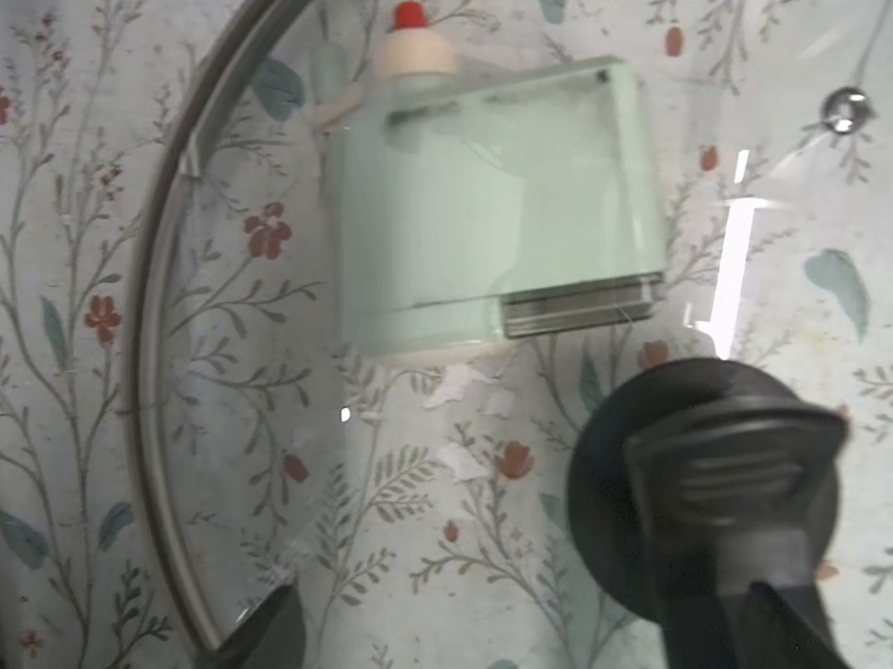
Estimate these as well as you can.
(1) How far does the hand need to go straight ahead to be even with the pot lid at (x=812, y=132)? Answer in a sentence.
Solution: The gripper's remaining advance to be level with the pot lid at (x=812, y=132) is 11.2 cm.
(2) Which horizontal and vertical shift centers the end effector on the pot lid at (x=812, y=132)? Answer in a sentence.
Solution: The end effector points straight at the pot lid at (x=812, y=132) after shifting 9.0 cm to the right and 5.1 cm up.
